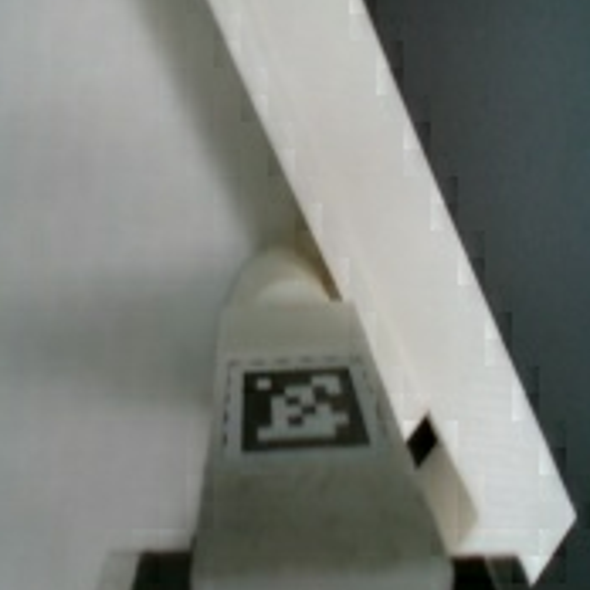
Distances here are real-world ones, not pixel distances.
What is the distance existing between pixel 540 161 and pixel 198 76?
10.3 cm

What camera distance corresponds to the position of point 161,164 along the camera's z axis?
149 mm

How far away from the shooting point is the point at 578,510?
0.603 ft

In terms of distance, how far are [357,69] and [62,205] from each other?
0.084 meters

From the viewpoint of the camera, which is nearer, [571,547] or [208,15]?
[208,15]

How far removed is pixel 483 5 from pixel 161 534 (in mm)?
131

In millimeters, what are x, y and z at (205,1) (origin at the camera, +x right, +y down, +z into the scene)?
(-24, -45, 145)

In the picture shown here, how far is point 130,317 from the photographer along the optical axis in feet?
0.506

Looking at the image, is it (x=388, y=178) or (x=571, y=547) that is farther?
(x=571, y=547)

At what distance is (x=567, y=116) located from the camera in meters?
0.165

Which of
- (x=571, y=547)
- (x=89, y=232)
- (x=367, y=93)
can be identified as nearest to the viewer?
(x=367, y=93)

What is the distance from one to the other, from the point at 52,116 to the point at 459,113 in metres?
0.115

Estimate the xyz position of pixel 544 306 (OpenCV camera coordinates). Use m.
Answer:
(0.078, 0.002, 0.172)

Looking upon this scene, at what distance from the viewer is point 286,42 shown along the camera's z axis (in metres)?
0.123

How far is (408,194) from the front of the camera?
132 millimetres

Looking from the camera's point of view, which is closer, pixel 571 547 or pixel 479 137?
pixel 479 137

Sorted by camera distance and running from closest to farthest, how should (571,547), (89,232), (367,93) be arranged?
(367,93)
(89,232)
(571,547)

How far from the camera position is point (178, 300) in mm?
155

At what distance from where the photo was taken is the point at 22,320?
5.93 inches

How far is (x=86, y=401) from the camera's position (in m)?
0.156

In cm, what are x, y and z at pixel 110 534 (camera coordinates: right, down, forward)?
(-5.7, 4.1, 16.2)

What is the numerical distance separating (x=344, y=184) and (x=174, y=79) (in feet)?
0.169

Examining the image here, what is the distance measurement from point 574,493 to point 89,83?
16.8cm
